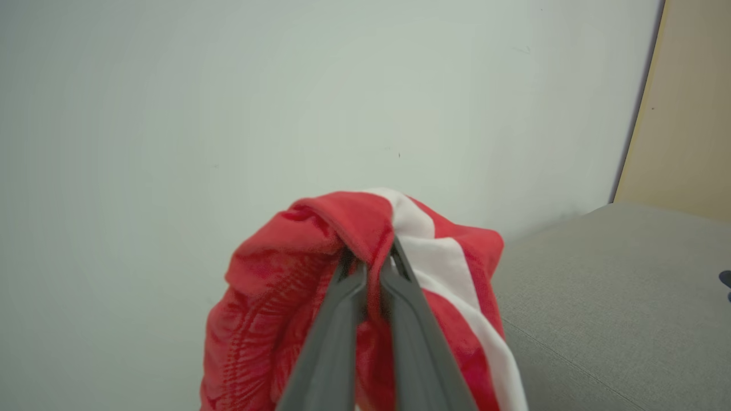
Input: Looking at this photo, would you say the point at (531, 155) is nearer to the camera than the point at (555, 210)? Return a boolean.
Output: true
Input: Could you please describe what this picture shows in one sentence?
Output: A gripper holds up a piece of red fabric with white stripes in front of a pale wall, with a grey surface to the right.
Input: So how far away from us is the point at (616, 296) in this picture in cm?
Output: Roughly 51.3cm from the viewpoint.
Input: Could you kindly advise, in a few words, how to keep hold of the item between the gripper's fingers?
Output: Keep the fabric firmly pinched.
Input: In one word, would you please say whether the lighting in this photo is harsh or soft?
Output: Soft
